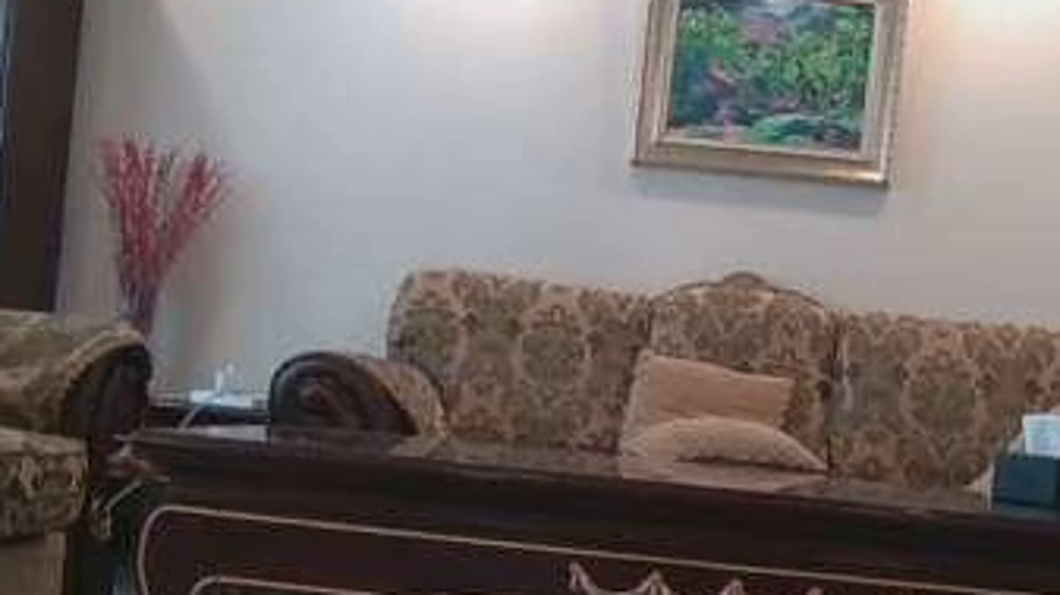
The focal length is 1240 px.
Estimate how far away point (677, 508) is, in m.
1.679
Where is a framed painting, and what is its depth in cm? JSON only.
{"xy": [772, 64], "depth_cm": 381.0}
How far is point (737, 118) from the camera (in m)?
3.822
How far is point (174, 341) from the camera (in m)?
3.860
